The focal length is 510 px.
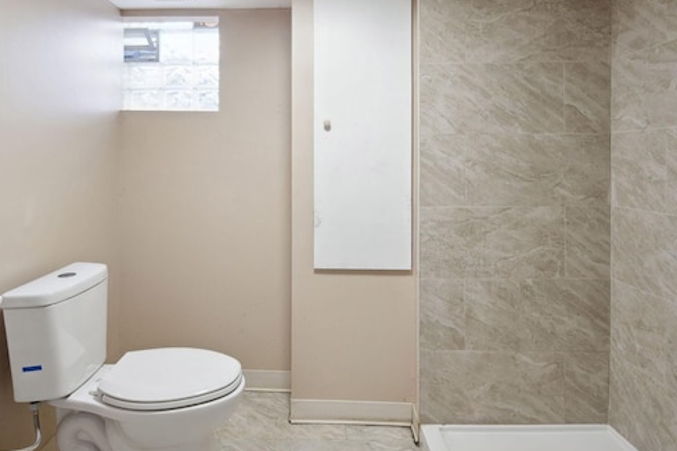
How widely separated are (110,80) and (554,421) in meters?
2.72

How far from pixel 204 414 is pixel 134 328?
1.33 metres

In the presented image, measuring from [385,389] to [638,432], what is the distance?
105cm

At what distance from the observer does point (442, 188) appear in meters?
2.33

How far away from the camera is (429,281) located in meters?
2.35

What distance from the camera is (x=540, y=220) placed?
7.65 ft

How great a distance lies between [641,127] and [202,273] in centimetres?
219

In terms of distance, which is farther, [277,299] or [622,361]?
[277,299]

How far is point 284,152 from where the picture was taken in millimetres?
2792

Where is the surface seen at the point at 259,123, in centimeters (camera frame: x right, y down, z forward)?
(-44, -56, 279)

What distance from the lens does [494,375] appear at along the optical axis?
2.36 m

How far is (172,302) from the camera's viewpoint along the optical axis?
2830 mm

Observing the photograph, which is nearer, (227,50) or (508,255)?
(508,255)

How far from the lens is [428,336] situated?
2.36 meters

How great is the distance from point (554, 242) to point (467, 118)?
2.22ft

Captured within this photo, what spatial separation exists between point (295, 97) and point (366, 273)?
3.00 feet

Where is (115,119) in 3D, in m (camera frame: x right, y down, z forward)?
(-1.21, -0.58, 2.70)

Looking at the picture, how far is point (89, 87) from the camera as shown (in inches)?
92.6

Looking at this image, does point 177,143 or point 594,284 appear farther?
point 177,143

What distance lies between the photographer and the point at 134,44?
2.83m

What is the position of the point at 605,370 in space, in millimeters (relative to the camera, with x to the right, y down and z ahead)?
(1185, 643, 2366)
